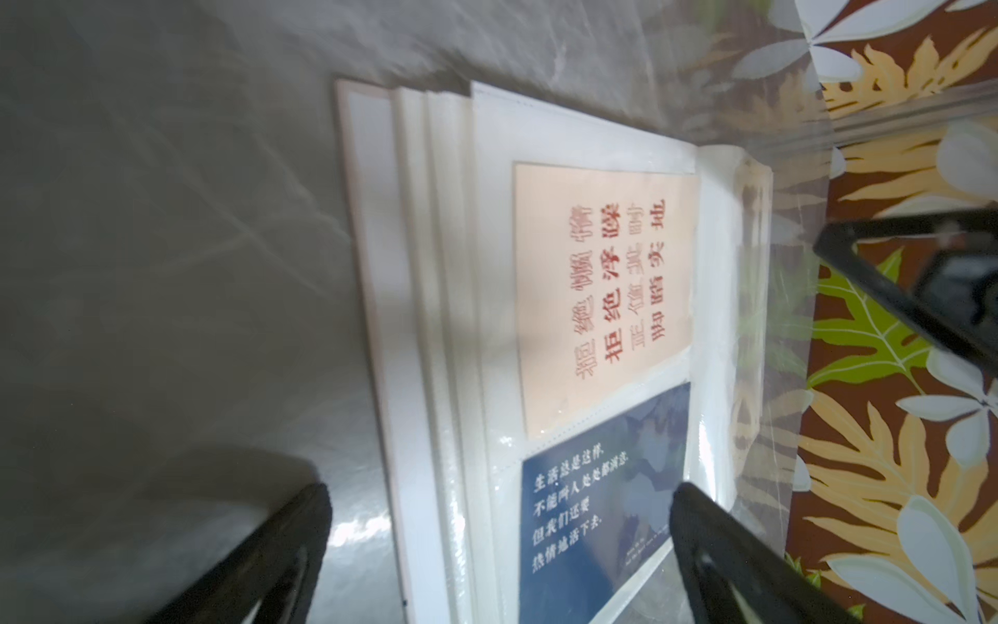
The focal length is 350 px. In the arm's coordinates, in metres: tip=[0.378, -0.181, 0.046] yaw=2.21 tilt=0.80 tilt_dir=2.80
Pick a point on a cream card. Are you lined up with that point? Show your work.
Cream card: at (604, 226)
Going straight down, the gripper lands at: (433, 460)
Offset right in the picture ≈ 0.086 m
Offset up in the picture ≈ 0.082 m
Picture right, in the arm's axes = (cos(yaw), sin(yaw)) = (cos(2.21), sin(2.21)) = (-0.597, 0.803)
Picture up, in the arm's axes = (-sin(yaw), cos(yaw)) = (-0.803, -0.597)
Move = offset right × picture right + offset up × picture up = 0.086 × (-0.597, 0.803) + 0.082 × (-0.803, -0.597) = (-0.117, 0.020) m
Goal = tip + move = (0.378, -0.181) + (-0.117, 0.020) = (0.261, -0.161) m
Length of the move = √((-0.117)² + 0.020²) = 0.119 m
Lined up (within 0.02 m)? 0.119 ≥ 0.02, so no
